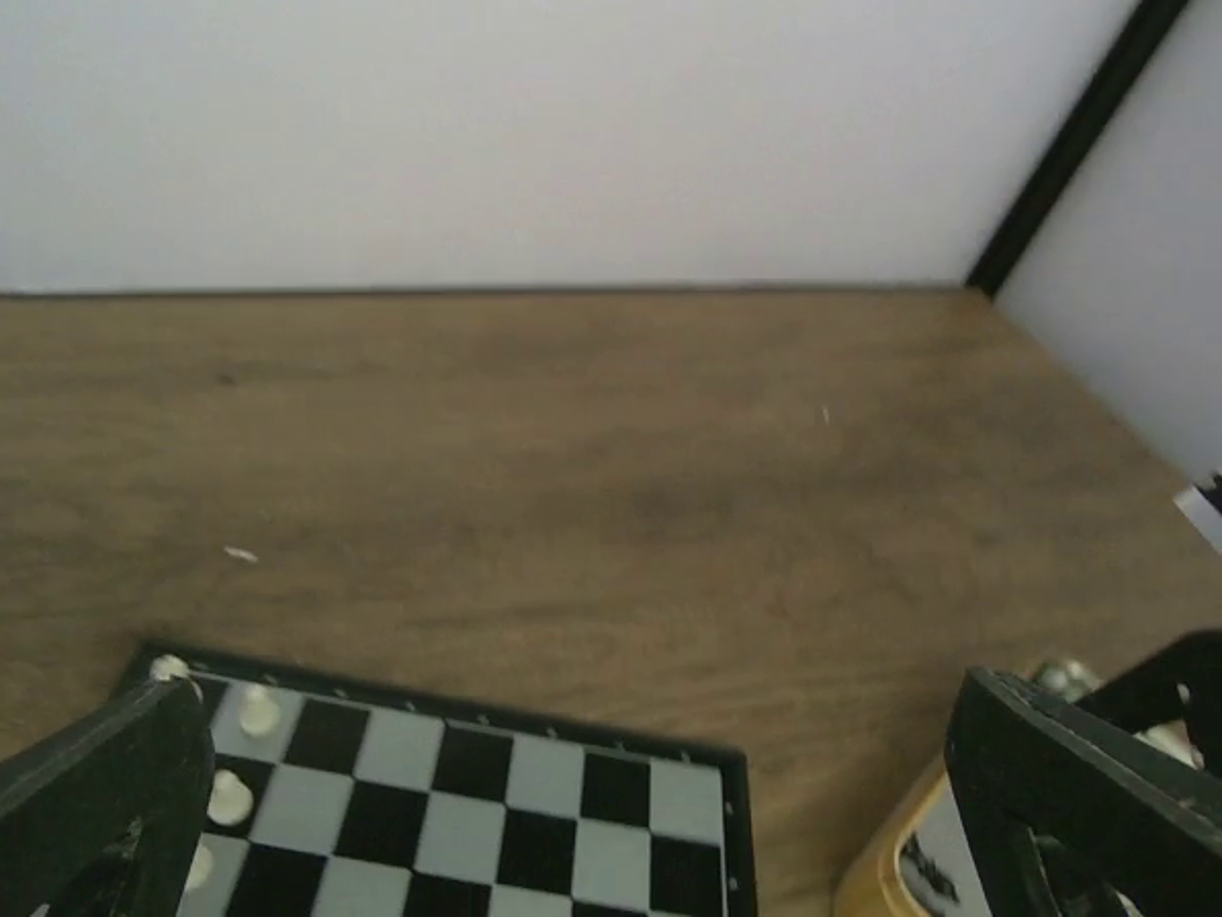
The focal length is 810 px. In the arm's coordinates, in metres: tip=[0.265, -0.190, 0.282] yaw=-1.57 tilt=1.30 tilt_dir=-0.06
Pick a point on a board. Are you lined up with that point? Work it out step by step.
Board: pixel (406, 803)
Where the gripper would land if lowered vertically: below the image
Gap right in the image: about -0.019 m
Gap up in the image: about 0.101 m
Image right, in the arm's axes = (cos(yaw), sin(yaw)) = (cos(-1.57), sin(-1.57)) = (0.001, -1.000)
Image up, in the arm's axes = (-sin(yaw), cos(yaw)) = (1.000, 0.001)
Move = gap right * image right + gap up * image up = -0.019 * (0.001, -1.000) + 0.101 * (1.000, 0.001) = (0.101, 0.019) m
Goal = tip + move = (0.265, -0.190) + (0.101, 0.019) = (0.366, -0.171) m
Distance to move = sqrt(0.101^2 + 0.019^2) = 0.103 m
Lined up (within 0.02 m)? 0.103 >= 0.02, so no
